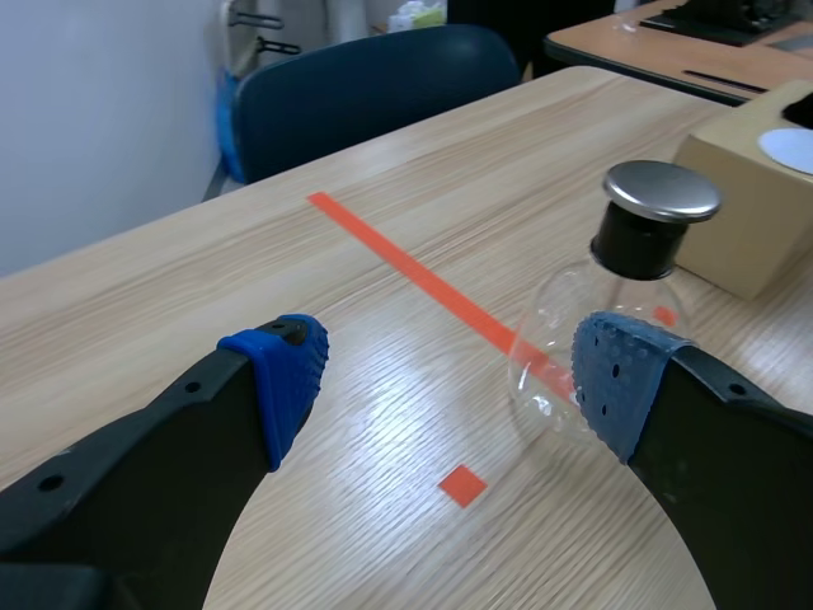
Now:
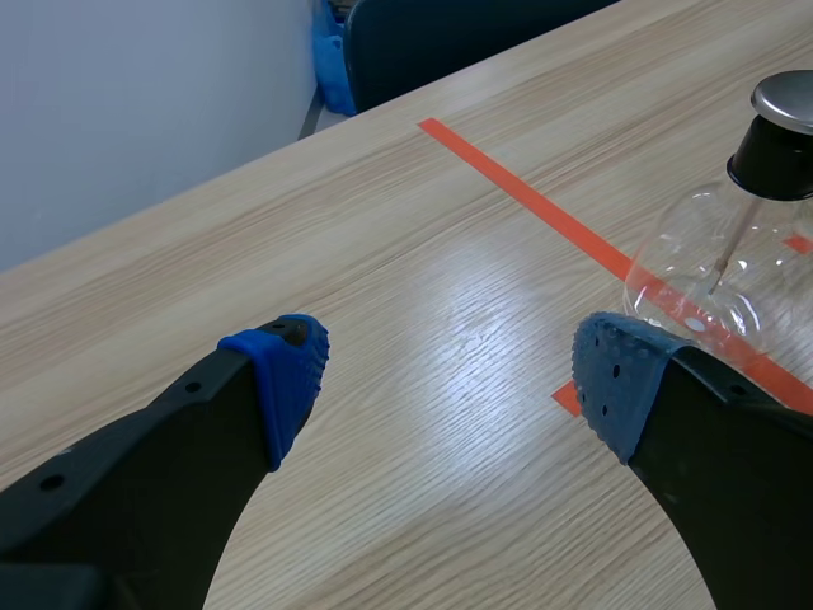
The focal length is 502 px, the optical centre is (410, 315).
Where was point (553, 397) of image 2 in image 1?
[440, 486]
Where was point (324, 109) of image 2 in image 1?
[229, 180]
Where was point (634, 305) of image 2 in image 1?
[519, 382]
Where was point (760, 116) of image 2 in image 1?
[612, 202]
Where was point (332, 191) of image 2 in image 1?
[210, 264]
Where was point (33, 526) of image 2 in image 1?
on the gripper
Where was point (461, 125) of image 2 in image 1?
[350, 199]
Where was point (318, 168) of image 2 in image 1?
[197, 240]
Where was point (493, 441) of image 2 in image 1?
[375, 542]
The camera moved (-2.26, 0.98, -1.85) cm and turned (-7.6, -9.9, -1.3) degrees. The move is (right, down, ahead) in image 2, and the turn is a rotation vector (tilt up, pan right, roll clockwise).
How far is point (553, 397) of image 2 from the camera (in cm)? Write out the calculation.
Same point in image 1: (440, 486)
Lens distortion: small
With the camera's turn undone = (440, 486) rotated by (7.6, 9.9, 1.3) degrees = (523, 419)
Shift in x = 523 - 553 = -30 px
Pixels from centre = 523 - 410 = 113 px
Depth = (focal length * move right - pixels from centre * move ahead) / shift = (502 * (-2.26) - 113 * (-1.85)) / (-30) = (-1134.52 - (-209.05)) / (-30) = -925.47 / (-30) = 30.8 cm
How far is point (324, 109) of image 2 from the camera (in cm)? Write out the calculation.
Same point in image 1: (229, 180)
Lens distortion: small
With the camera's turn undone = (229, 180) rotated by (7.6, 9.9, 1.3) degrees = (320, 110)
Shift in x = 320 - 324 = -4 px, too small to triangulate
Depth ~ 201.3 cm
